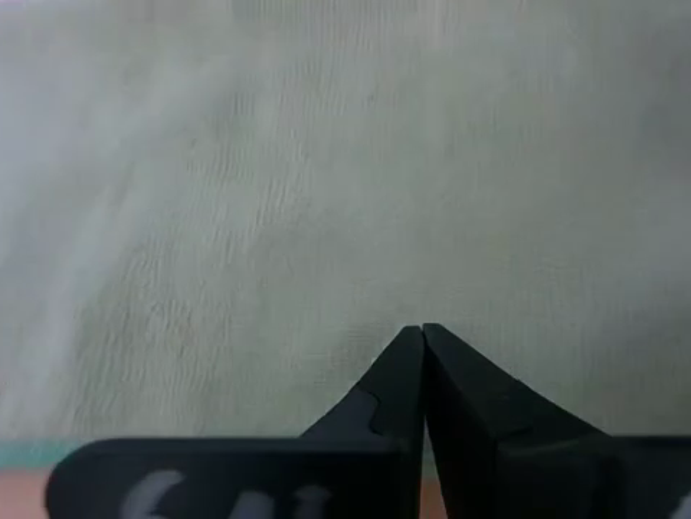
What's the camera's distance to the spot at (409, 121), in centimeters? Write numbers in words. Fourteen centimetres.
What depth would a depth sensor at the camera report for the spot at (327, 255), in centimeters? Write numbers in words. Thirteen centimetres.
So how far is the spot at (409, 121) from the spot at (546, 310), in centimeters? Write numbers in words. Seven centimetres.
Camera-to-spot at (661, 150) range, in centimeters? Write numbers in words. Twelve centimetres.
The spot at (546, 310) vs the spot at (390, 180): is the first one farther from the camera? No.
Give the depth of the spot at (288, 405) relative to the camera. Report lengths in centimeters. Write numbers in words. Twelve centimetres.
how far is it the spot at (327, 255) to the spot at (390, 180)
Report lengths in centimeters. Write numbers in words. Three centimetres.
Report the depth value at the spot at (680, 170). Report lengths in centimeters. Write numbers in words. Eleven centimetres.
